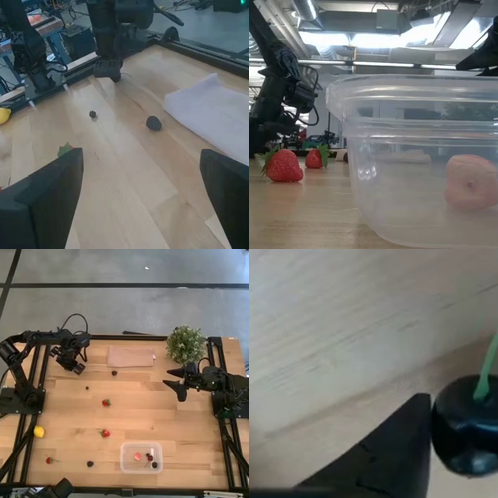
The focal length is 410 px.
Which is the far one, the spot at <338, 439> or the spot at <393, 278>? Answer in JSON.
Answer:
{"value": "spot at <338, 439>"}
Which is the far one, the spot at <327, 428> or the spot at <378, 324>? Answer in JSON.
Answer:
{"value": "spot at <327, 428>"}
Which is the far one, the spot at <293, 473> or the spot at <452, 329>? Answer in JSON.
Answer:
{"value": "spot at <293, 473>"}
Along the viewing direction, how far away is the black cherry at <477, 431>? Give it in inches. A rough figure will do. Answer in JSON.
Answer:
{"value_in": 3}
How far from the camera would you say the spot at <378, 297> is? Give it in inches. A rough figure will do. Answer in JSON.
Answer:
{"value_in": 4}
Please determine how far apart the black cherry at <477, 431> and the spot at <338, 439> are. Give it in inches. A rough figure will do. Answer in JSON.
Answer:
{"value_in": 2}
